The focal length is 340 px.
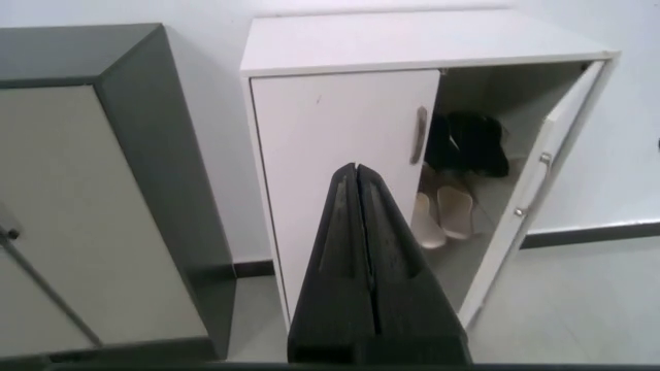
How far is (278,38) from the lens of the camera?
47.3 cm

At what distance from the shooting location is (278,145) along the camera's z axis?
0.439m

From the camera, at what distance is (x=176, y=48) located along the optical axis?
0.603m

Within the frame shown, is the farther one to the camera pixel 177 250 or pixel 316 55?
pixel 177 250

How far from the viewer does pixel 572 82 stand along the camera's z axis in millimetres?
471

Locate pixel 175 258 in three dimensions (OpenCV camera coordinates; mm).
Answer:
(-254, 114, 572)

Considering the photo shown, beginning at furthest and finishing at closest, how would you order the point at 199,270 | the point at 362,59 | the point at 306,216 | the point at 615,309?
the point at 615,309 → the point at 199,270 → the point at 306,216 → the point at 362,59

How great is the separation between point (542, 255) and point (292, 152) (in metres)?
0.980

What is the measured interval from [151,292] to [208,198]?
0.759 ft

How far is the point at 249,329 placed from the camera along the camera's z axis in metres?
0.920

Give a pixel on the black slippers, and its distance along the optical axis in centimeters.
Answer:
(469, 139), 60.1 centimeters

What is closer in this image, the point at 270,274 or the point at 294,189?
the point at 294,189

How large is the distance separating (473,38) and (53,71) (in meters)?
0.523

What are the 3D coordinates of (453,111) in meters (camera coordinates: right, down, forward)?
(0.251, -0.157, 0.677)

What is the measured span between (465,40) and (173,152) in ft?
1.602

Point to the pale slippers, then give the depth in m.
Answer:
(443, 210), 0.753 m

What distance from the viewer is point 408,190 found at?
51.9 cm

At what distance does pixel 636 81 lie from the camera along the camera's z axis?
763 millimetres

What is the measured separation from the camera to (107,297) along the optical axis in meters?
0.627
